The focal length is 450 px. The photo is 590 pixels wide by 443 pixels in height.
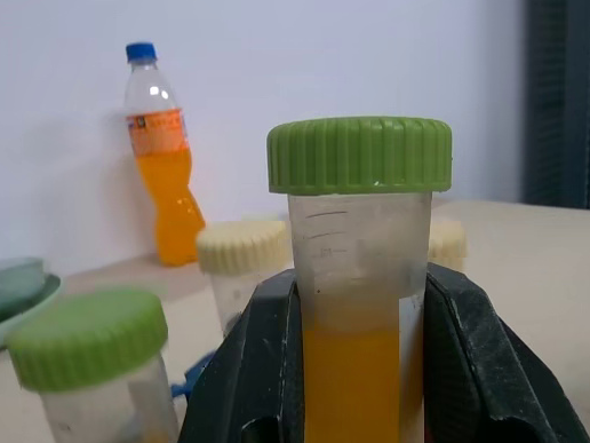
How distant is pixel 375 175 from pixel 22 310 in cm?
45.3

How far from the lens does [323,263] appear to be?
80 millimetres

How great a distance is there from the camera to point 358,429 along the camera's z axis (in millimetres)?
82

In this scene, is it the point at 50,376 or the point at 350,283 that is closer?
the point at 350,283

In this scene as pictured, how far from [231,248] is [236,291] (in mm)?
19

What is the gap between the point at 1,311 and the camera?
1.347ft

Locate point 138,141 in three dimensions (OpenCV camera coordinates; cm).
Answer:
(-17.5, -9.0, 51.8)

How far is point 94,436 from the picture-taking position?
0.397 feet

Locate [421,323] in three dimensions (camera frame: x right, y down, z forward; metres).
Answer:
(0.024, 0.019, 0.082)

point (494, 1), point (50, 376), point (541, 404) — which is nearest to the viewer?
point (541, 404)

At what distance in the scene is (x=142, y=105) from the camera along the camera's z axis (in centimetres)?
51.7

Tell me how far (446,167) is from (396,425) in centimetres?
4.8

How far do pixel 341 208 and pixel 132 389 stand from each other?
0.083m

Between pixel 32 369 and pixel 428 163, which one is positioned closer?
pixel 428 163

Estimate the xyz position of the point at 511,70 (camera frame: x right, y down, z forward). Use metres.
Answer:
(0.511, -0.356, 1.041)

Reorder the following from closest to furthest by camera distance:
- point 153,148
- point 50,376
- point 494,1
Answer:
point 50,376
point 153,148
point 494,1

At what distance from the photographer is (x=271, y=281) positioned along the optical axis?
0.091 metres

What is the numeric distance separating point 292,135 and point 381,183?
0.056 ft

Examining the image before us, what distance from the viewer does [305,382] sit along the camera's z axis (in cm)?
8.5

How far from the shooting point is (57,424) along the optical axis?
0.407ft

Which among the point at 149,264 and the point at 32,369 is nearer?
the point at 32,369

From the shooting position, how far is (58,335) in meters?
0.115
